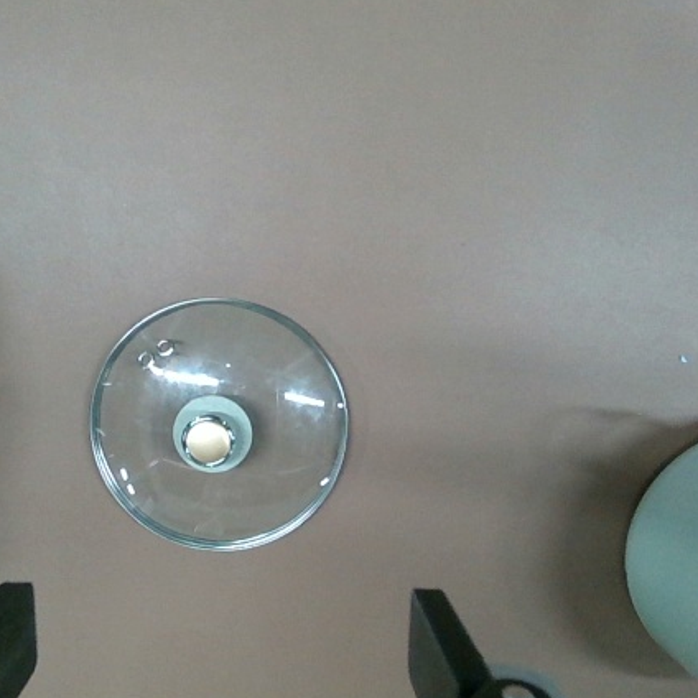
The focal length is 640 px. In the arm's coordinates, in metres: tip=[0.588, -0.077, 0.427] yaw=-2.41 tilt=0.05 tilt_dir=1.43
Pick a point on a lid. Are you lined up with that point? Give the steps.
Lid: pixel (219, 404)
Going straight down, the gripper lands at: (271, 393)
Offset right in the image ≈ -0.044 m
Offset up in the image ≈ -0.005 m
Image right, in the arm's axes = (cos(yaw), sin(yaw)) = (cos(-2.41), sin(-2.41)) = (-0.744, -0.668)
Image up, in the arm's axes = (-sin(yaw), cos(yaw)) = (0.668, -0.744)
Move = offset right * image right + offset up * image up = -0.044 * (-0.744, -0.668) + (-0.005) * (0.668, -0.744) = (0.029, 0.033) m
Target = tip + move = (0.588, -0.077) + (0.029, 0.033) = (0.617, -0.044) m
Distance to move = sqrt(0.029^2 + 0.033^2) = 0.044 m
Lined up (within 0.02 m)? 0.044 >= 0.02, so no
